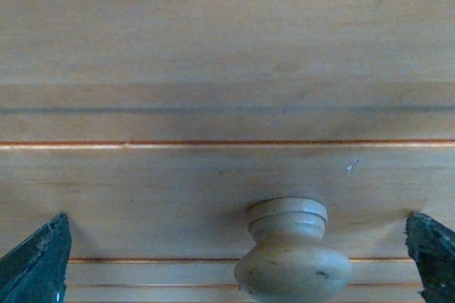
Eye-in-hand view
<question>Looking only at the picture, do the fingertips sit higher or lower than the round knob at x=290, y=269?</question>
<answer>Higher</answer>
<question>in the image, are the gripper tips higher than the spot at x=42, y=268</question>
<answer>Yes</answer>
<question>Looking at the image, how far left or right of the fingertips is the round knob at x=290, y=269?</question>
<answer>Right: 1.0 centimetres</answer>
